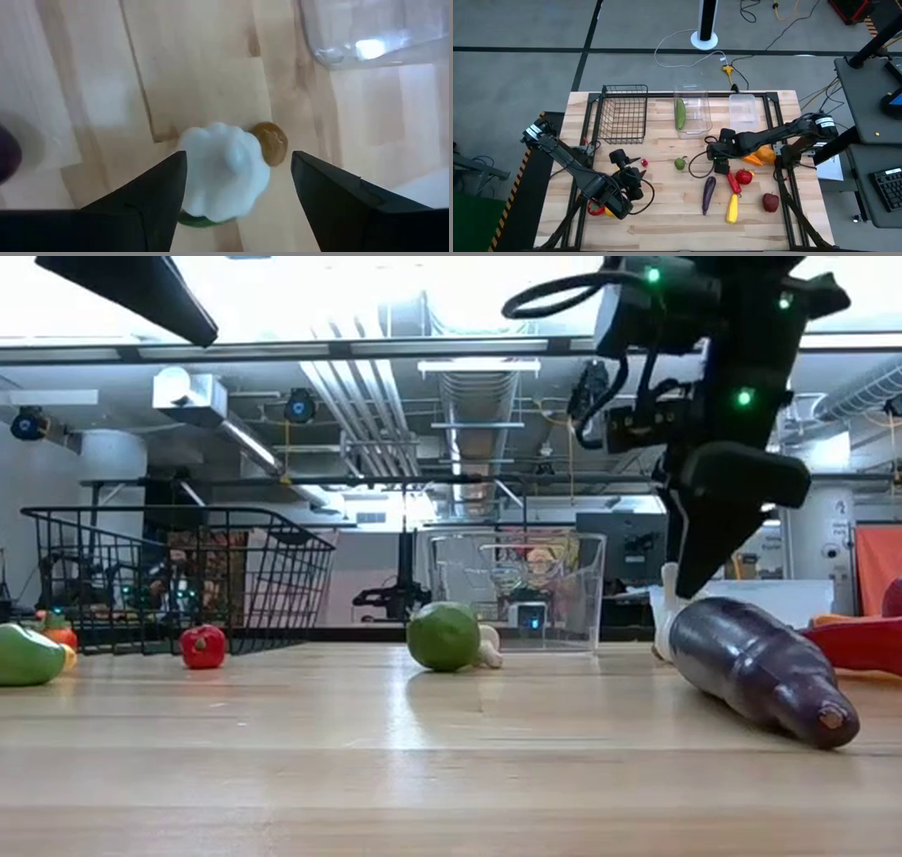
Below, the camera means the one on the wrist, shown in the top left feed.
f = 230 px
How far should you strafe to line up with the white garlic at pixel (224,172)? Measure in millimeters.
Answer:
left 10 mm
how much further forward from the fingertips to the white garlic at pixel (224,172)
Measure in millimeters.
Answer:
5 mm
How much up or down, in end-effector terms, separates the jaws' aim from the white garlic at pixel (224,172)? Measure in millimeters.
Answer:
down 8 mm
